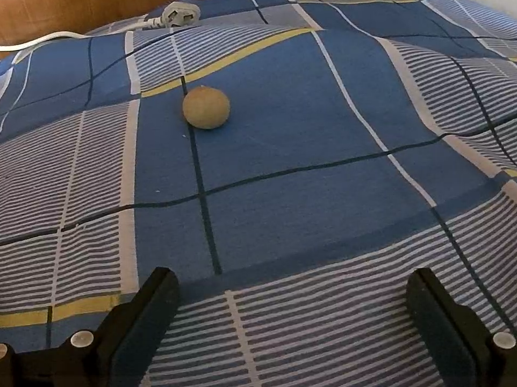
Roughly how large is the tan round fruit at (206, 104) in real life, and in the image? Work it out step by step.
Real size ~ 2.4 cm
Edges: (206, 86), (206, 129)
Size in pixels = 129 - 86 = 43 px
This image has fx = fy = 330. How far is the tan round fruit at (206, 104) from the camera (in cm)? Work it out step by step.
Distance = focal length * real size / size in pixels = 330 * 2.4 / 43 = 18.4 cm
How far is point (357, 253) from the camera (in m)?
0.13
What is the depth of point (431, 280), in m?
0.10
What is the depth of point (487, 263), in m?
0.12
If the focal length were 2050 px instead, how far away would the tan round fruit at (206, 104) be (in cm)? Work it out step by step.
Distance = focal length * real size / size in pixels = 2050 * 2.4 / 43 = 114.4 cm
